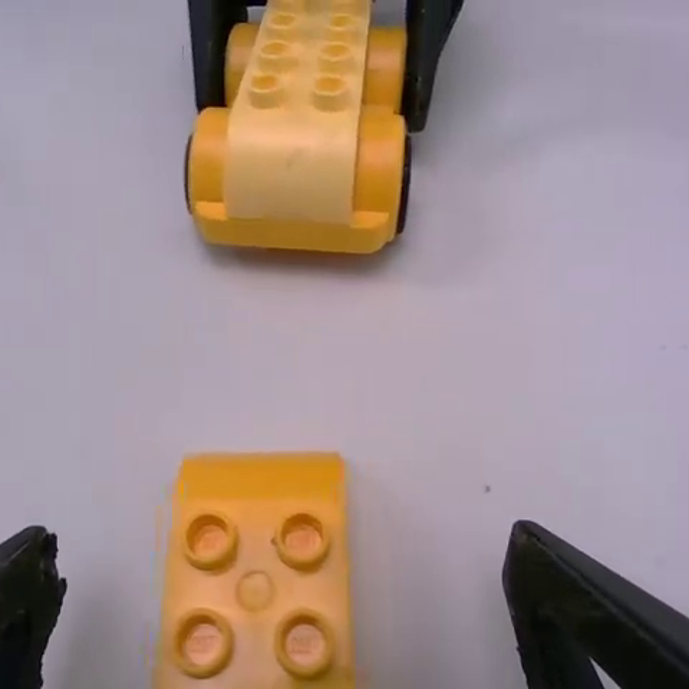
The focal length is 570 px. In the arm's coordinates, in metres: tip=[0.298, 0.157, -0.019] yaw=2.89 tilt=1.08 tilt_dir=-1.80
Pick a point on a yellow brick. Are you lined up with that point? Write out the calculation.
Yellow brick: at (254, 592)
Where the gripper would land, going straight down: (281, 557)
Error right in the image: about -0.004 m
Error up in the image: about -0.005 m
Image right, in the arm's axes = (cos(yaw), sin(yaw)) = (cos(2.89), sin(2.89)) = (-0.969, 0.249)
Image up, in the arm's axes = (-sin(yaw), cos(yaw)) = (-0.249, -0.969)
Move = error right * image right + error up * image up = -0.004 * (-0.969, 0.249) + (-0.005) * (-0.249, -0.969) = (0.005, 0.004) m
Target = tip + move = (0.298, 0.157) + (0.005, 0.004) = (0.303, 0.161) m
Distance to move = sqrt(0.005^2 + 0.004^2) = 0.006 m
Lined up (within 0.02 m)? 0.006 < 0.02, so yes
